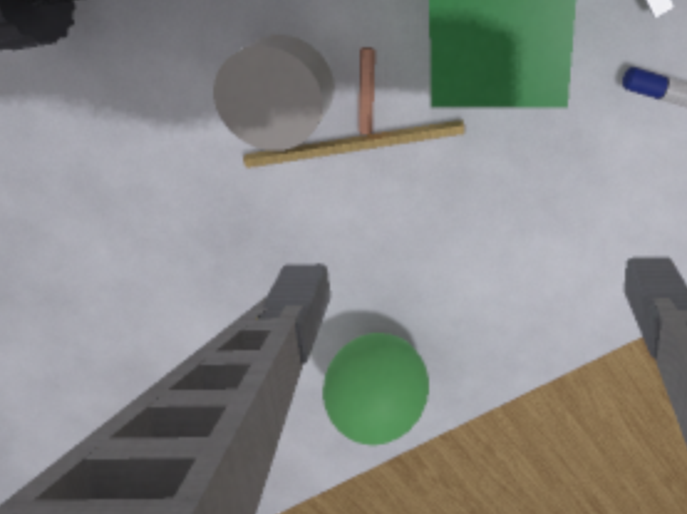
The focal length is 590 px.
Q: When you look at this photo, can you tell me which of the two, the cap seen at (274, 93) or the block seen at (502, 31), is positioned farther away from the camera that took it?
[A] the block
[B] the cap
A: [B]
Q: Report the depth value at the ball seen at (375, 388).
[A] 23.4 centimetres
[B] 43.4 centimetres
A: [A]
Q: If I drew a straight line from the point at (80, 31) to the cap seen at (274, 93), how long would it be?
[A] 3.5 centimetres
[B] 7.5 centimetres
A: [B]
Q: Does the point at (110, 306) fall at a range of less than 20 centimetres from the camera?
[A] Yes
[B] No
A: [B]
